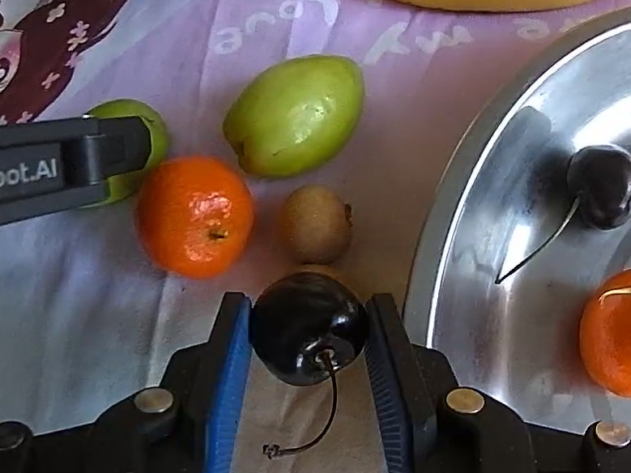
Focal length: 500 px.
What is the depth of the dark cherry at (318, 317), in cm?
11.7
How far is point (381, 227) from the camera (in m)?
0.160
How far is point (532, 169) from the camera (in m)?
0.143
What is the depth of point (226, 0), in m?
0.215
